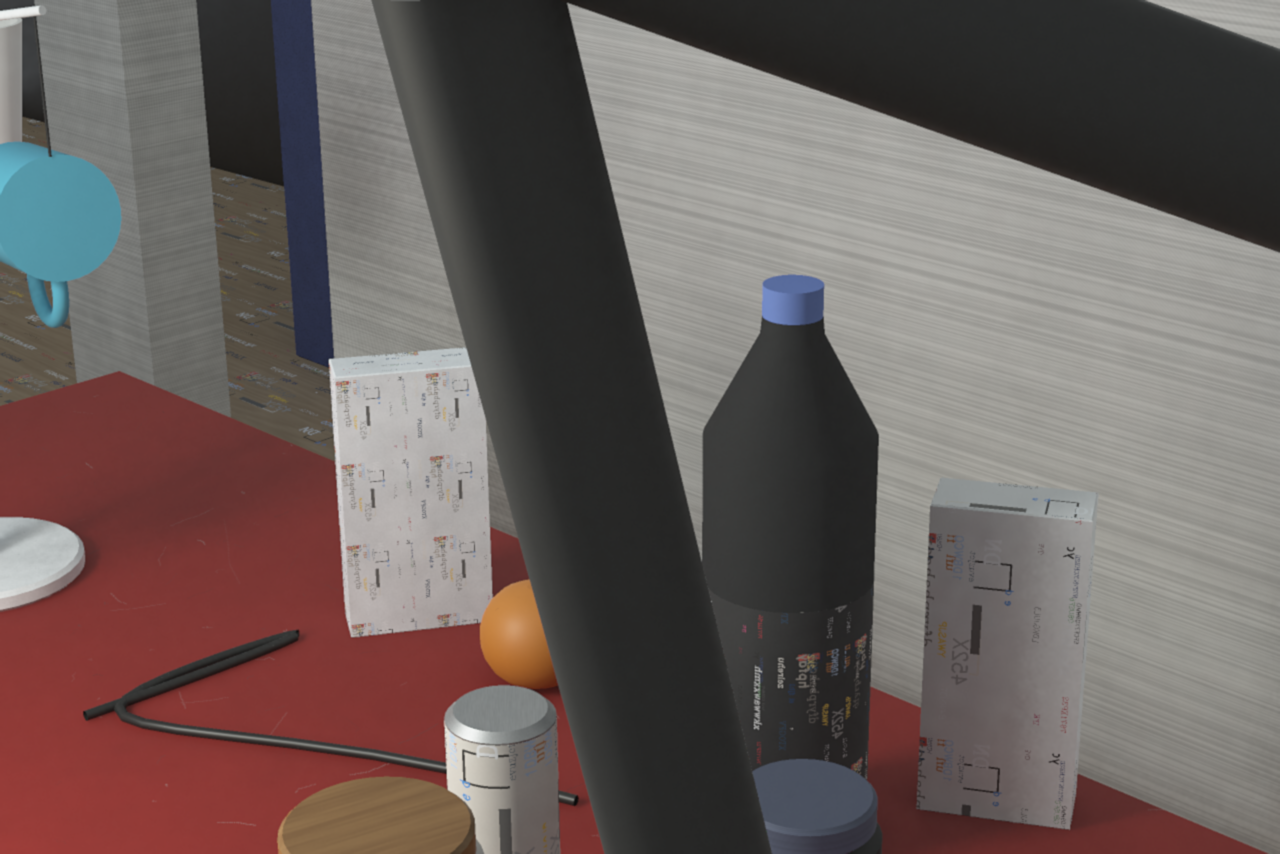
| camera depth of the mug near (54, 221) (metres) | 1.30 |
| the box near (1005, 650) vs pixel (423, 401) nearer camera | box near (1005, 650) |
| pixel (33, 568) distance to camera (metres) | 1.45 |
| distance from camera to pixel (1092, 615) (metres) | 1.49 |
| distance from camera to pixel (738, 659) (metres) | 1.09 |
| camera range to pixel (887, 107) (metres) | 0.57 |
